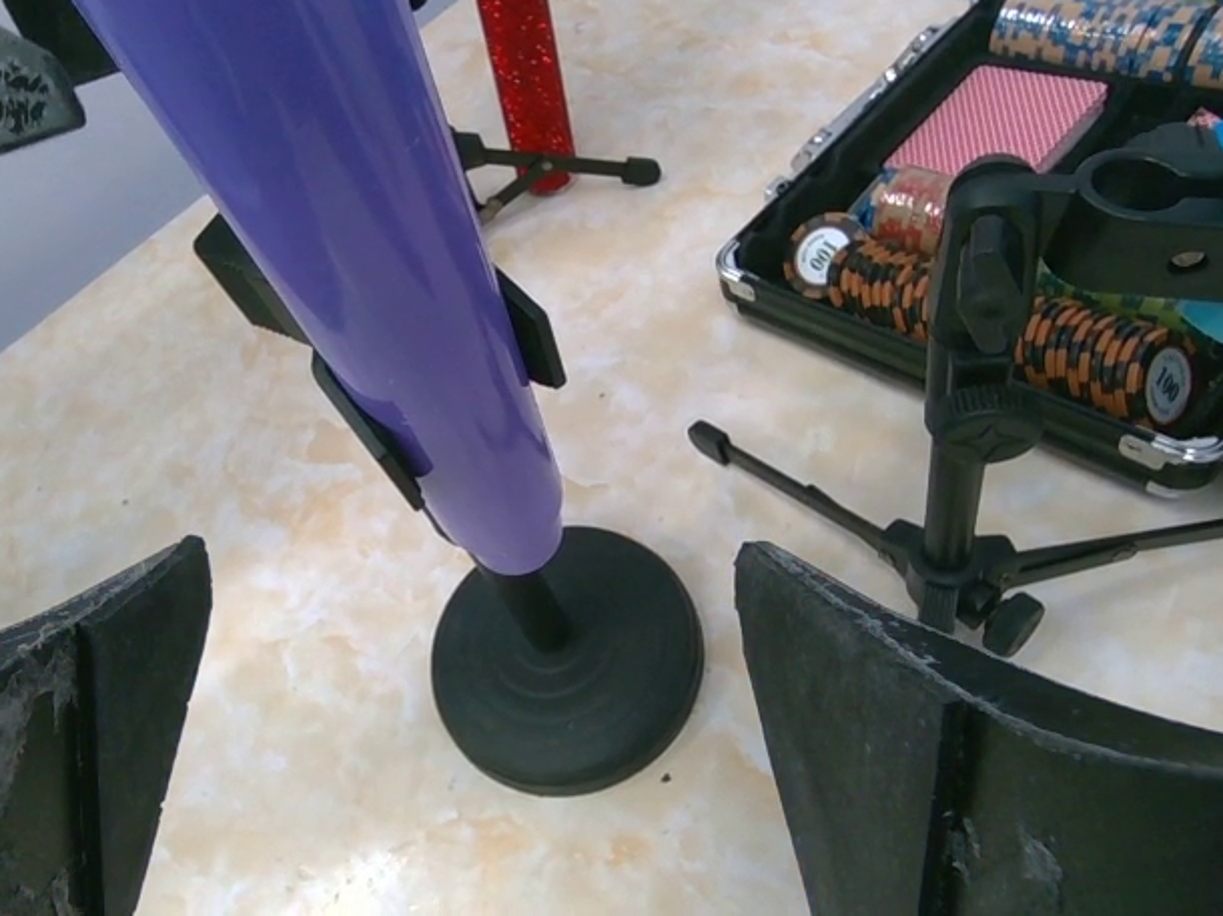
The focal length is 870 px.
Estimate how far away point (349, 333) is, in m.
0.133
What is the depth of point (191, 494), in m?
0.486
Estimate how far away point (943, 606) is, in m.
0.275
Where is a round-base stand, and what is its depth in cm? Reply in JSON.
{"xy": [566, 656], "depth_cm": 33.3}
